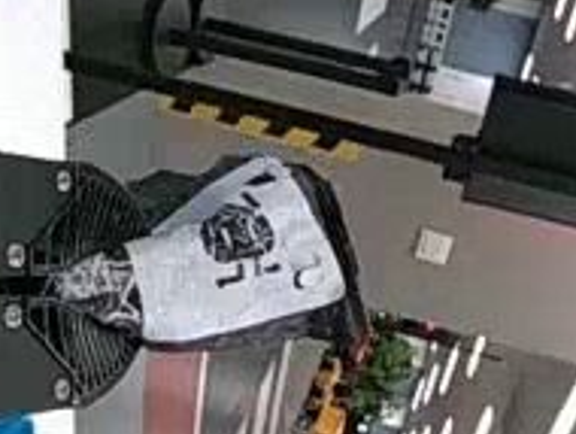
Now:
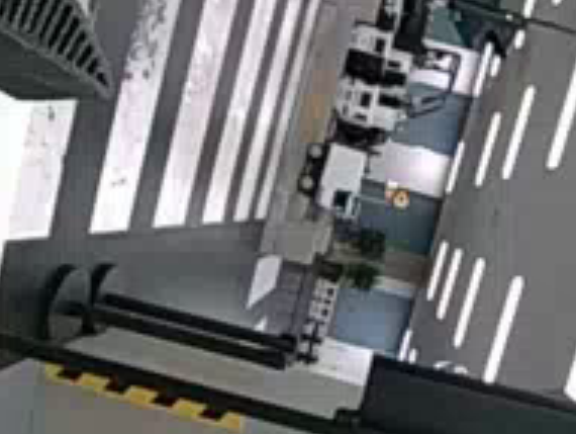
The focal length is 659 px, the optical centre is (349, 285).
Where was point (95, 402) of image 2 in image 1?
[208, 134]
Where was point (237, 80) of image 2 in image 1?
out of view
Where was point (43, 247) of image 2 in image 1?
out of view
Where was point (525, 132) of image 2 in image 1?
out of view
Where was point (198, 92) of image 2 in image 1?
out of view
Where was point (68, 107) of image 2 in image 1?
out of view
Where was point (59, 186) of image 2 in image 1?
out of view
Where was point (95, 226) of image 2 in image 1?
out of view
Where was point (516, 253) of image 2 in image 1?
out of view
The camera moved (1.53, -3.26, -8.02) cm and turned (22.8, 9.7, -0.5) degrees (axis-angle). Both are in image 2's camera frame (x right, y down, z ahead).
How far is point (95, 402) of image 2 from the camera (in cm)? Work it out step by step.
Match in image 1: (208, 134)
Lens distortion: small
Without the rotation = (208, 134) rotated by (-22.8, -9.7, 0.5) degrees = (87, 398)
Parallax in x = 87 - 95 = -8 px, too small to triangulate
Depth: about 249.3 cm
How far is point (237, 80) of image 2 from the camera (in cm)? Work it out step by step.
Match in image 1: out of view, so can't triangulate
Depth: about 412.3 cm
